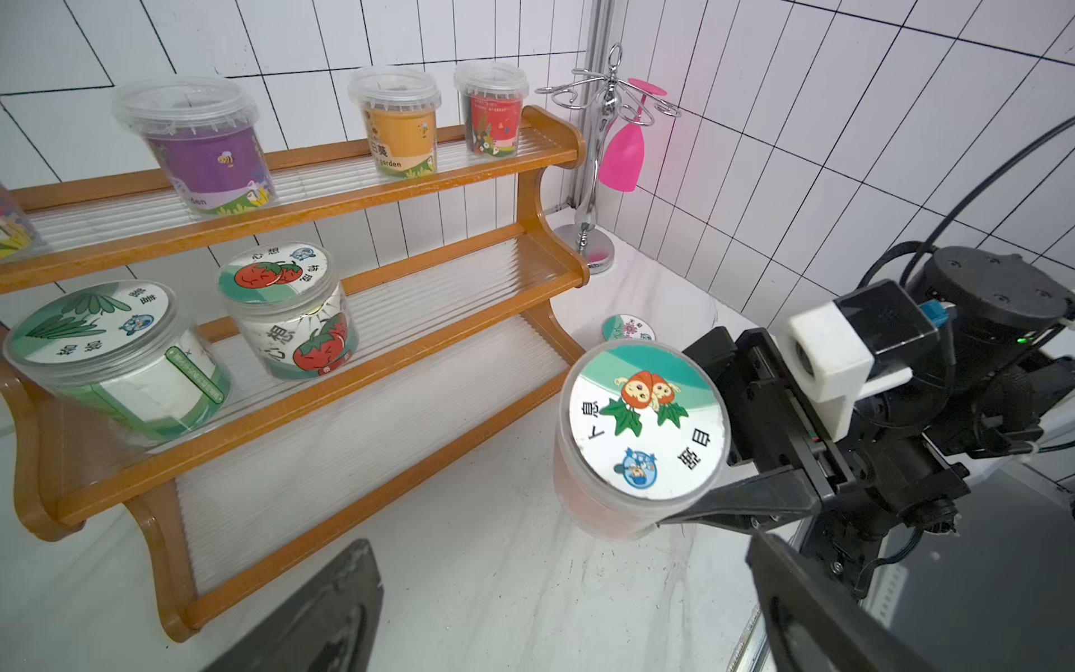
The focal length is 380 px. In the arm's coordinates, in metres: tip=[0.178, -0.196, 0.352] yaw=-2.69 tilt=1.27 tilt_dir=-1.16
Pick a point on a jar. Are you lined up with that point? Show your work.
Jar: pixel (645, 425)
Where the gripper would land if lowered vertically: below the image
Gap right in the image ~ 0.047 m
Gap up in the image ~ 0.065 m
Image right, in the arm's axes = (cos(yaw), sin(yaw)) = (cos(-2.69), sin(-2.69)) = (-0.900, -0.436)
Image up, in the arm's axes = (-sin(yaw), cos(yaw)) = (0.436, -0.900)
Move = gap right * image right + gap up * image up = 0.047 * (-0.900, -0.436) + 0.065 * (0.436, -0.900) = (-0.014, -0.079) m
Goal = tip + move = (0.178, -0.196) + (-0.014, -0.079) = (0.164, -0.275) m
Length of the move = sqrt((-0.014)**2 + (-0.079)**2) = 0.080 m
Lined up (within 0.02 m)? 0.080 >= 0.02, so no
